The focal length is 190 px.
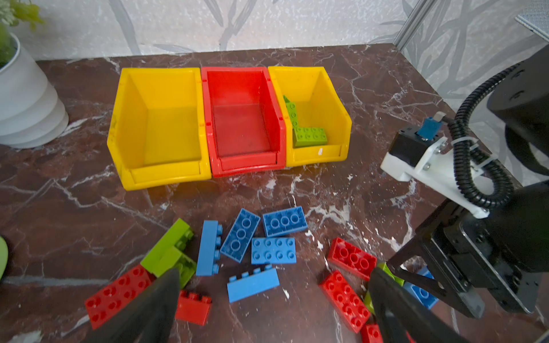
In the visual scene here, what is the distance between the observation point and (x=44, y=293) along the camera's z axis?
0.759ft

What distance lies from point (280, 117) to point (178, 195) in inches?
7.94

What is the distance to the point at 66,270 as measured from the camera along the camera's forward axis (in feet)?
0.801

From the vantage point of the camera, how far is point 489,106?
0.410 feet

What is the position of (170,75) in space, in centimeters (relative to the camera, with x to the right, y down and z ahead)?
(-17.6, -15.3, 32.9)

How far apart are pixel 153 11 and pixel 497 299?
650 mm

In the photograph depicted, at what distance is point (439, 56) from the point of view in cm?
58.6

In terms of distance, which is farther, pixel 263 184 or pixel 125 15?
pixel 125 15

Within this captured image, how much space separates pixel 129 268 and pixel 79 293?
54mm

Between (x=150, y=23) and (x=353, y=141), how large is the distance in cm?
51.0

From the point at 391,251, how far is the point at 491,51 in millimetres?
564

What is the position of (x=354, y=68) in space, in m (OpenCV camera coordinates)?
(0.232, -0.273, 0.548)

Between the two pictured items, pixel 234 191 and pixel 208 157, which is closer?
pixel 208 157

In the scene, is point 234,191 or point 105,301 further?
point 234,191

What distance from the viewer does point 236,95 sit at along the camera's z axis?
15.51 inches

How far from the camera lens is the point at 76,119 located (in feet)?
1.127

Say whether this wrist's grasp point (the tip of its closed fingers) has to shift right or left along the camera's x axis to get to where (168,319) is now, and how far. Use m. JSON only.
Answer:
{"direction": "left", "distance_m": 0.046}

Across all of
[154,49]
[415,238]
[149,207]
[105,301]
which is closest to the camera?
[415,238]

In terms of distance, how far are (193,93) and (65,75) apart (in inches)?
10.56

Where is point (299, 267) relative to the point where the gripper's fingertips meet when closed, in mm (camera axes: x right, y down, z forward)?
(39, 84, 193)

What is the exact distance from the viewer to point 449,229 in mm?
155

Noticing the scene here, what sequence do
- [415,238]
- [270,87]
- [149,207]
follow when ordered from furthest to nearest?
1. [270,87]
2. [149,207]
3. [415,238]

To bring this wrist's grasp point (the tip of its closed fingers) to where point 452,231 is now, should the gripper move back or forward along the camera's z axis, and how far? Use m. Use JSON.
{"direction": "forward", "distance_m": 0.058}

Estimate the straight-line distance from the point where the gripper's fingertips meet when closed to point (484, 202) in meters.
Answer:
0.175

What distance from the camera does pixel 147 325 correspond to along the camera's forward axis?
2.91 inches

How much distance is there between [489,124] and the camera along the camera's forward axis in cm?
50.9

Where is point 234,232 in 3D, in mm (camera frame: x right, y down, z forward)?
(-57, 84, 282)
